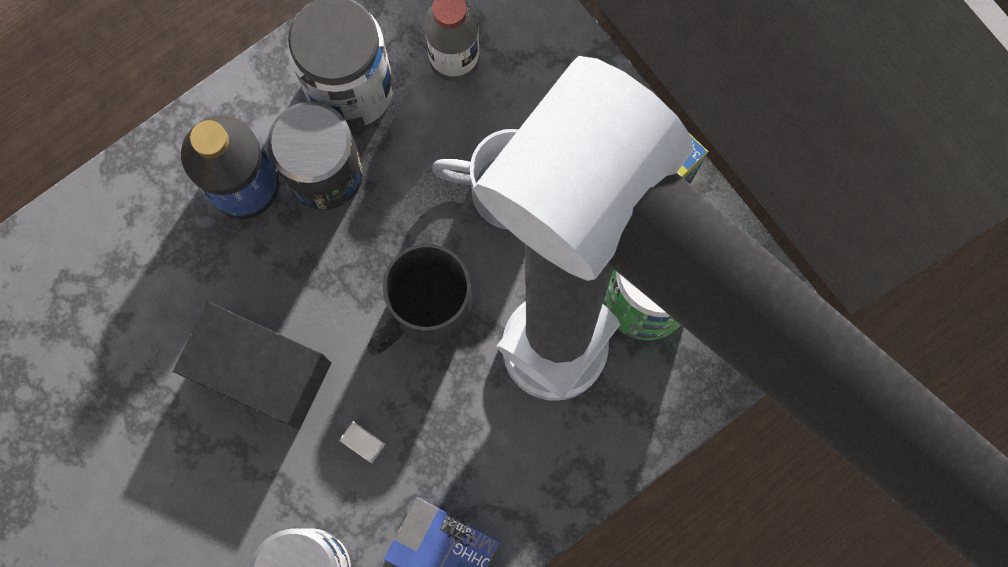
range to the box located at 439,540 (meters)	1.21
the mug located at 424,298 z distance from camera (meters)	1.27
the mug located at 424,298 to the jar located at 342,59 dist (meters)	0.24
estimated 3D distance, the box located at 439,540 to the bottle located at 452,39 (meters)	0.45
